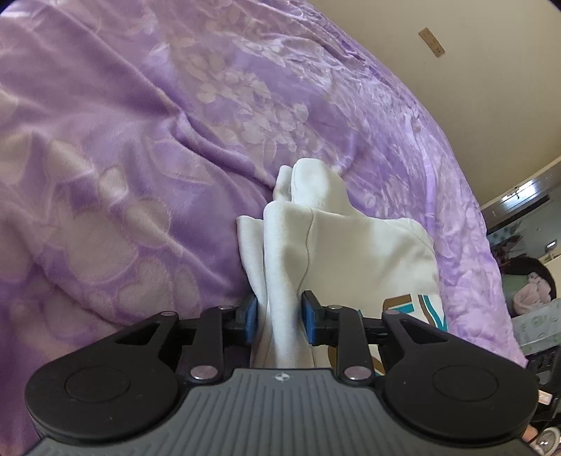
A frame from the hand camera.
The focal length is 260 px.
The purple bedspread near (140,140) or the surface at (180,334): which one is farther away from the camera?

the purple bedspread near (140,140)

The surface at (368,77) or the surface at (391,347): which one is farther away from the camera?

the surface at (368,77)

The surface at (266,83) or the surface at (391,93): which one is farther away from the camera?

the surface at (391,93)

